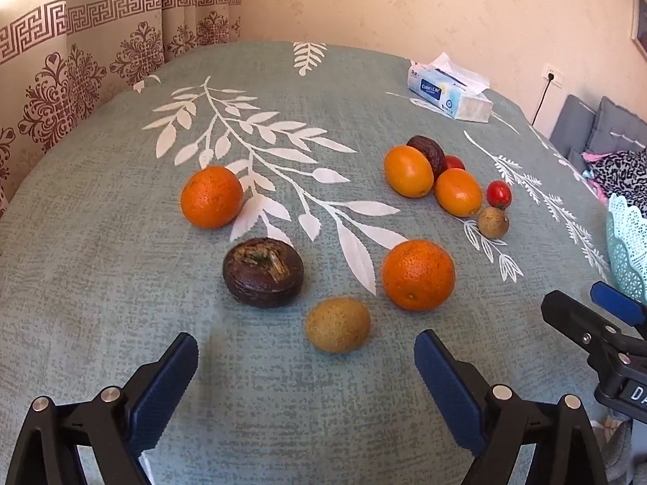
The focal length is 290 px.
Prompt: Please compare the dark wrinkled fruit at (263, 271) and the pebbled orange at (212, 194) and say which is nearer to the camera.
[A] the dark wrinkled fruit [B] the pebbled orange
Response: [A] the dark wrinkled fruit

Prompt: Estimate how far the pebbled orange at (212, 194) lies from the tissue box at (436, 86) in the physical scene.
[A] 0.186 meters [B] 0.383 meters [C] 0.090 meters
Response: [B] 0.383 meters

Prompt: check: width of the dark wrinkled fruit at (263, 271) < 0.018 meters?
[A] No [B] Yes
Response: [A] No

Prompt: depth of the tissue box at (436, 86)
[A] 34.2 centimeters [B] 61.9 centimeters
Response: [A] 34.2 centimeters

